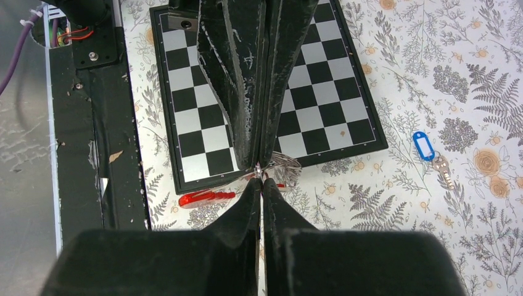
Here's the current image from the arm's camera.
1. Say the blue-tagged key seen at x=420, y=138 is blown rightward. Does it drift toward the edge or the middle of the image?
The edge.
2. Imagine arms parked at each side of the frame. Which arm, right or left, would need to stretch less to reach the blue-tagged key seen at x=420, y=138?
Right.
